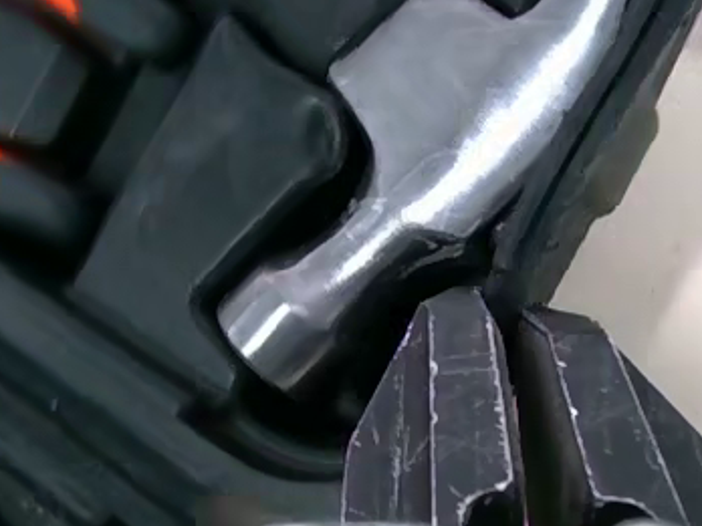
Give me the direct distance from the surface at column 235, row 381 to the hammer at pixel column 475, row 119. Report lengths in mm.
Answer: 51 mm.
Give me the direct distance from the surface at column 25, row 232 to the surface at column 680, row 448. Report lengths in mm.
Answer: 107 mm.
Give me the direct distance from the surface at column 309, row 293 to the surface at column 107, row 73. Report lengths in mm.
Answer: 55 mm.
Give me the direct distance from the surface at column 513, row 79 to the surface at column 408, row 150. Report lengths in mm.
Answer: 17 mm.
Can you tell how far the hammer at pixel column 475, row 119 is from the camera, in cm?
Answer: 10.7 cm.
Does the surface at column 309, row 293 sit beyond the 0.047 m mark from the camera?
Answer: Yes.
